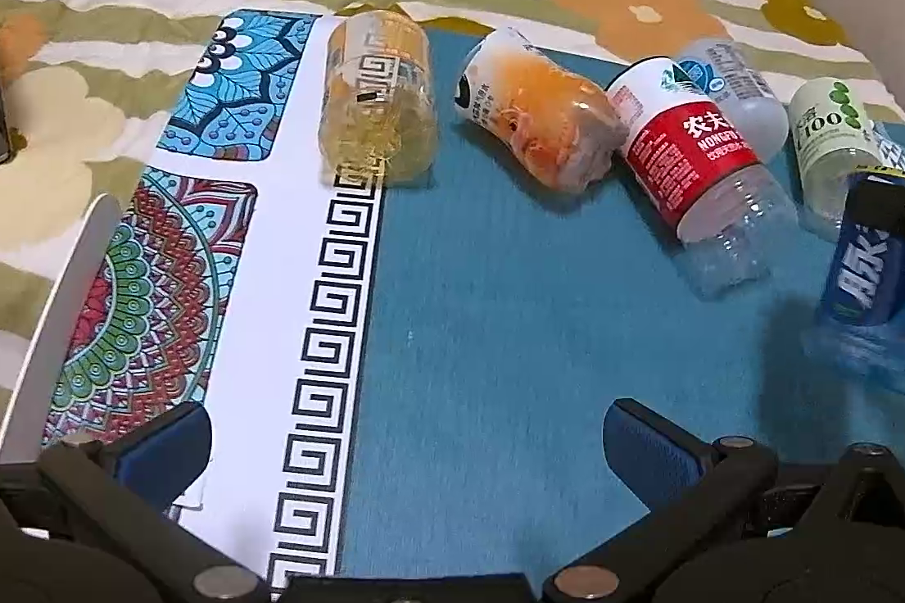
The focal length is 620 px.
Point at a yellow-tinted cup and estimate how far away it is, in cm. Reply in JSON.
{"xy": [379, 102], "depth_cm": 28.5}
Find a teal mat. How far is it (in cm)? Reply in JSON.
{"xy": [502, 290], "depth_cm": 29.1}
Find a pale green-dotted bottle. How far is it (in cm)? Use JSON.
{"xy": [834, 151], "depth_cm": 30.8}
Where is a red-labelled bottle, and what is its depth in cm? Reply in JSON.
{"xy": [699, 159], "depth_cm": 27.9}
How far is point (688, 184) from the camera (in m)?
0.281
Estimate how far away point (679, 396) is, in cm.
26.7
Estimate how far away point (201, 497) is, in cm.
21.9
